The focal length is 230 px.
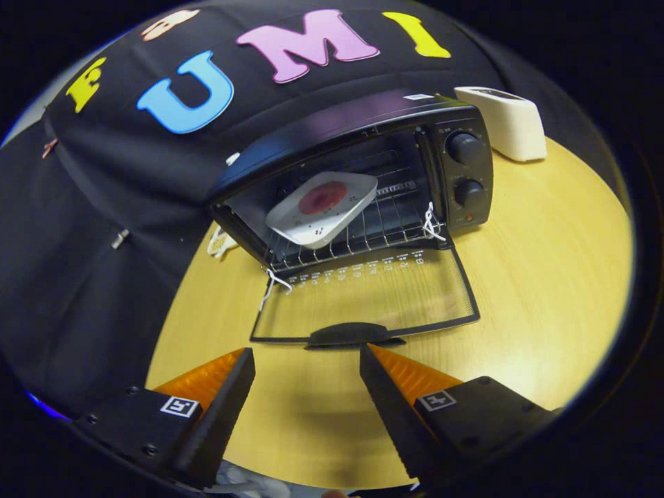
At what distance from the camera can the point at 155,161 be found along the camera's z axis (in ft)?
1.88

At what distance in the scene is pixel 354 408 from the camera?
0.629 ft

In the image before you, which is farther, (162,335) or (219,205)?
(162,335)

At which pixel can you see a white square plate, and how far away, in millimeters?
(323, 207), 317 millimeters

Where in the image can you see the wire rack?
(370, 232)

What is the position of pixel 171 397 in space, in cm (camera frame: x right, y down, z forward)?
(-6.4, 7.0, 5.5)

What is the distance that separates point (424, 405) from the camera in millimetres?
61

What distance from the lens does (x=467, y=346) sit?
0.631 ft

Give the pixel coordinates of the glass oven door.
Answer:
(366, 301)

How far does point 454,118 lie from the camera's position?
15.3 cm

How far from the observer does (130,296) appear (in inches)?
21.30

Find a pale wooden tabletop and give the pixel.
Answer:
(549, 290)

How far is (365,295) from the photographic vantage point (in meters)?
0.29

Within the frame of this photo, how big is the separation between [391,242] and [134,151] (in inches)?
35.82

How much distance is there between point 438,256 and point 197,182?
0.80m

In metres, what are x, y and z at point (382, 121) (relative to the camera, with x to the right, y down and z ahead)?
(0.048, -0.130, 0.169)

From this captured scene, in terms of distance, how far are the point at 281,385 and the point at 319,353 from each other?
0.07m

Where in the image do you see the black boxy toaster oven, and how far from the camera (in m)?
(356,167), 0.394 m

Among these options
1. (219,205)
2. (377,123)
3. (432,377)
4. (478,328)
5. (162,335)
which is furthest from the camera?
(162,335)

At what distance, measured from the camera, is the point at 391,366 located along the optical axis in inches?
4.24

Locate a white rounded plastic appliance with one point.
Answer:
[505,122]

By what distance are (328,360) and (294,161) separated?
0.26 m

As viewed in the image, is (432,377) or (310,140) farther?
(310,140)
